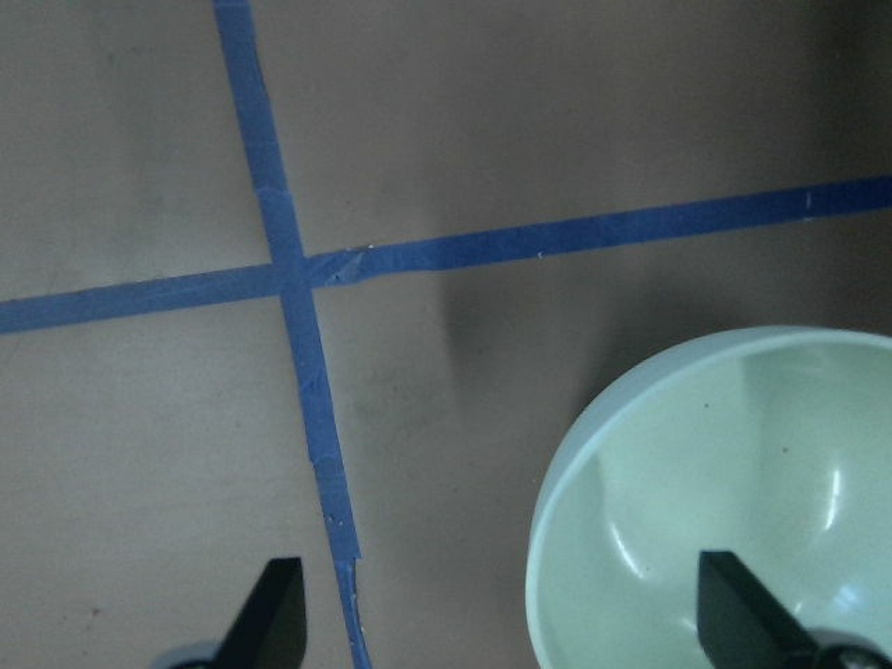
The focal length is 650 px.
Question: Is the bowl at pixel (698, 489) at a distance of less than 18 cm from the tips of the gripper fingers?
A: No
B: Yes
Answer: B

